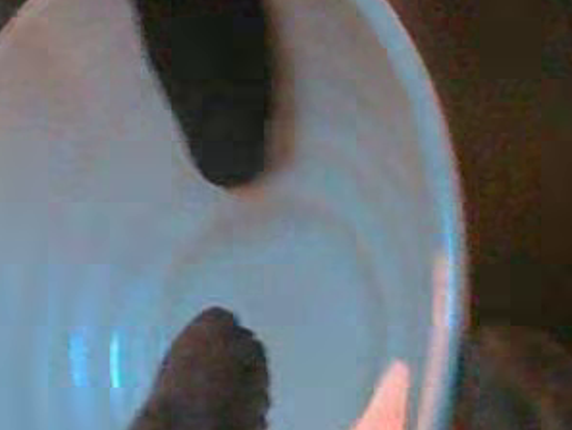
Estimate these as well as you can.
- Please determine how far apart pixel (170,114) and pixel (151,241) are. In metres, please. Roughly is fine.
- 0.03 metres
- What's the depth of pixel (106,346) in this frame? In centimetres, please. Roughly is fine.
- 20 centimetres
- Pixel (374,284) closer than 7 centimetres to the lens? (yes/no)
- no
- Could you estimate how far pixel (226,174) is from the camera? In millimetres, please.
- 178 millimetres
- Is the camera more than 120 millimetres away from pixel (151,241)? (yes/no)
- yes
